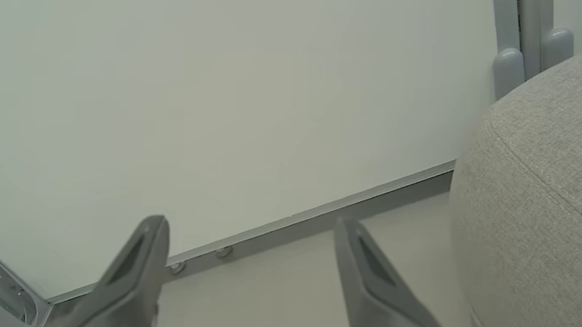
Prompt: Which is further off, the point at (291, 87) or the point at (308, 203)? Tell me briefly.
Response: The point at (308, 203), I'd say.

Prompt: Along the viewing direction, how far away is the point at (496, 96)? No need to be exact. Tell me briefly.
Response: 66 cm from the camera.

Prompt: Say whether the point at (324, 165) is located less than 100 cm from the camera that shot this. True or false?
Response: True.

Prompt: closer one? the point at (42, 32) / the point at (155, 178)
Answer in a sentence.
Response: It looks like the point at (42, 32) is nearer.

